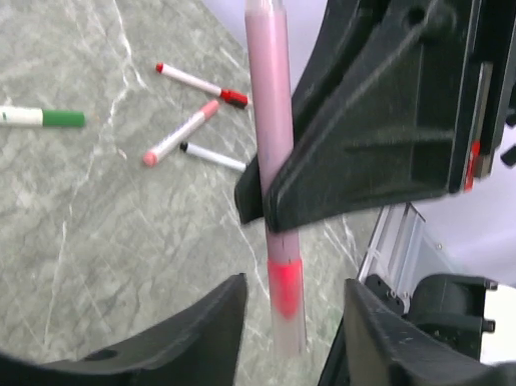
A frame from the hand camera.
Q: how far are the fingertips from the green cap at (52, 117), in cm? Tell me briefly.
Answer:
The Euclidean distance from the gripper fingertips to the green cap at (52, 117) is 27.3 cm.
